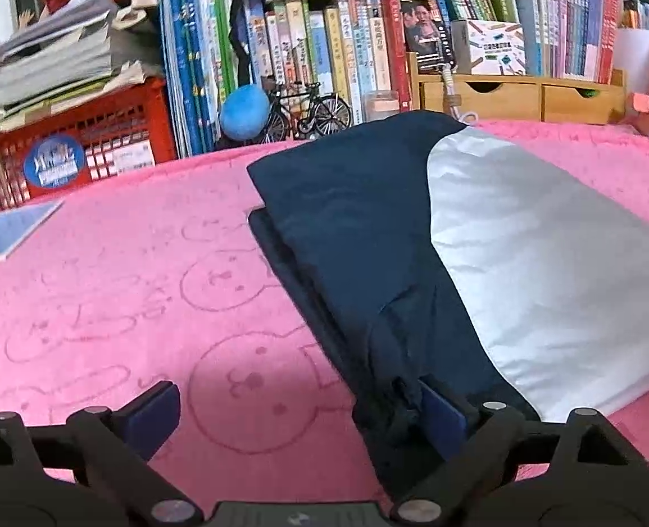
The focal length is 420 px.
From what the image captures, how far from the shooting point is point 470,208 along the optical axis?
219 mm

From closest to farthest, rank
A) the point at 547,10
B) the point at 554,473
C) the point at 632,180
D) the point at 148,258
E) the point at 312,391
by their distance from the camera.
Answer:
the point at 554,473, the point at 312,391, the point at 148,258, the point at 632,180, the point at 547,10

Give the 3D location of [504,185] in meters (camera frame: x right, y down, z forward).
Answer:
(0.110, -0.049, 0.240)

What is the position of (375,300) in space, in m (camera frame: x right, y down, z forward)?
(0.021, 0.015, 0.171)

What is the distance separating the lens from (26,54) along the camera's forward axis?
0.415 metres

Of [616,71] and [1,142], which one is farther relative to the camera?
[616,71]

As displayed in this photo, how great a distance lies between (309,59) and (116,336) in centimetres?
51.3

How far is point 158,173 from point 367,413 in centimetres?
47.6

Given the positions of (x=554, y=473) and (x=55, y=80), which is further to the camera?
(x=55, y=80)

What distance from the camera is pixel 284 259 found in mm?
275

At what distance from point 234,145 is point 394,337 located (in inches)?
18.81

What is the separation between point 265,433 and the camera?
0.510 ft

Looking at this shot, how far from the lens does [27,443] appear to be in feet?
0.219

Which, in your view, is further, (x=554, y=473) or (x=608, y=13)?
(x=608, y=13)

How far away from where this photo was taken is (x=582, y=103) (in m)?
0.639

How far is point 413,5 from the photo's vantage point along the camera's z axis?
1.895ft

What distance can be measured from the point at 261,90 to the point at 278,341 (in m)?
0.440

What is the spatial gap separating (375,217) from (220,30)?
45.5 centimetres

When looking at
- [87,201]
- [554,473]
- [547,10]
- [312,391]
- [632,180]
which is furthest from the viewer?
[547,10]

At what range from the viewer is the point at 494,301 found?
17.1cm

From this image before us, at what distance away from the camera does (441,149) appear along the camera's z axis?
0.875 feet

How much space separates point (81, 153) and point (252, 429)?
0.518 metres

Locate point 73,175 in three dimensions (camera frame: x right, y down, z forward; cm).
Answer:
(-35.3, -13.1, 51.7)
